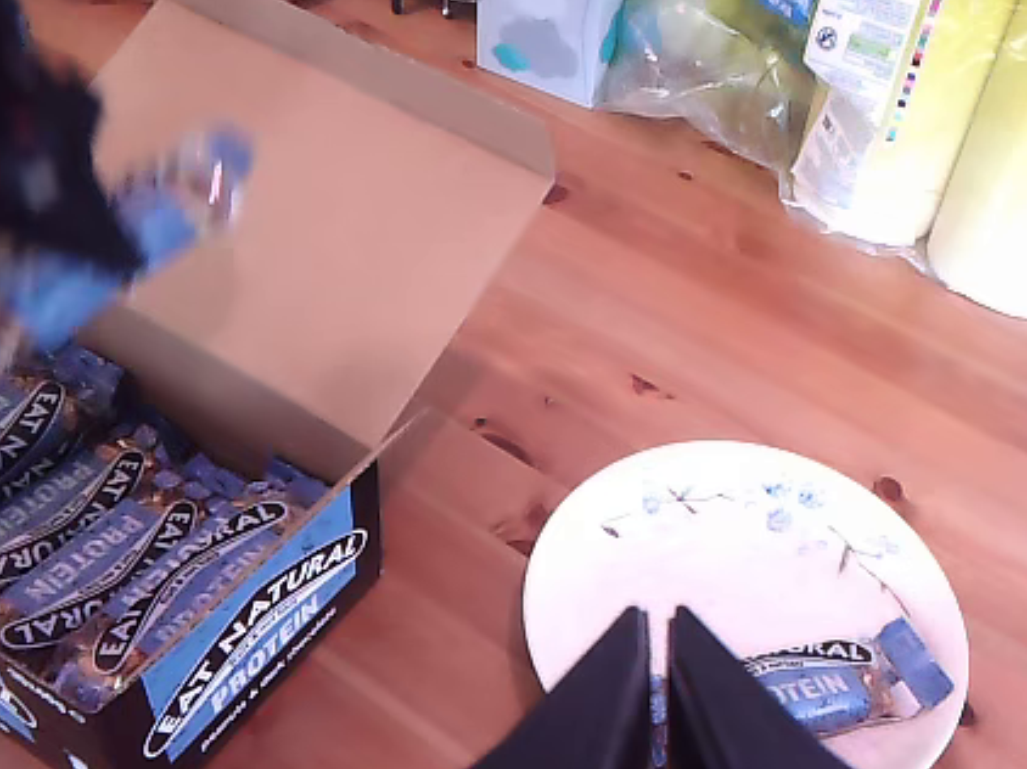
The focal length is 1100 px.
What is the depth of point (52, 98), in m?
0.336
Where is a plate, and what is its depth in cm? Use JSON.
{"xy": [782, 551], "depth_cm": 53.4}
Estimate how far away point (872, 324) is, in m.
0.685
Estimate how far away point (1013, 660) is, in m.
0.521
